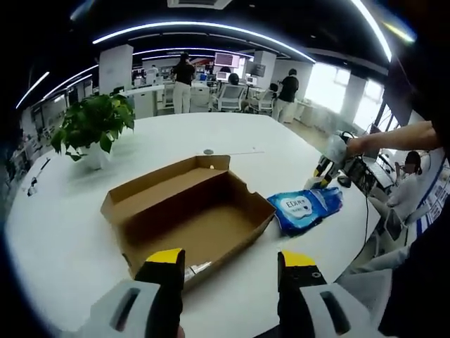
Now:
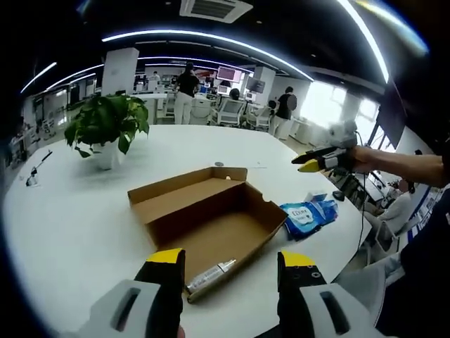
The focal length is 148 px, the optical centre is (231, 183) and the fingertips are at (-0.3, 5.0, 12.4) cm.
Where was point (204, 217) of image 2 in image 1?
[185, 212]
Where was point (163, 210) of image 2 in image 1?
[142, 207]
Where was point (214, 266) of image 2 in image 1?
[197, 262]
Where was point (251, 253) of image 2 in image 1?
[235, 249]
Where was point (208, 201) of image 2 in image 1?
[187, 193]
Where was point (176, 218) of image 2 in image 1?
[155, 214]
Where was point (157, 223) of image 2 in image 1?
[136, 220]
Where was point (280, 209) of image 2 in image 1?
[266, 201]
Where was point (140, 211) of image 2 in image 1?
[120, 209]
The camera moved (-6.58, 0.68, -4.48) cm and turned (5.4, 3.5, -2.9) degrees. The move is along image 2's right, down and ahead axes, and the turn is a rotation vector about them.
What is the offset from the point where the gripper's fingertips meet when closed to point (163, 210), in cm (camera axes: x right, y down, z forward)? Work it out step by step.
Same point in image 1: (142, 207)
Lens distortion: too large to triangulate
Depth by eye ≈ 28.4 cm
Right of the camera ≈ -14.3 cm
Down from the camera ≈ 5.7 cm
Offset = (right, down, depth) − fingertips = (-14.3, 5.7, 28.4) − (-0.3, 5.0, 12.4) = (-14.0, 0.7, 16.0) cm
If I closed now, would that point be between the fingertips? no
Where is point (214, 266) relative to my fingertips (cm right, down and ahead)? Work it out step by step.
Same point in image 1: (197, 262)
Lens distortion: too large to triangulate
Depth by eye ≈ 28.4 cm
Right of the camera ≈ -3.8 cm
Down from the camera ≈ 17.9 cm
Offset = (right, down, depth) − fingertips = (-3.8, 17.9, 28.4) − (-0.3, 5.0, 12.4) = (-3.5, 12.9, 16.0) cm
If I closed now, would that point be between the fingertips? no
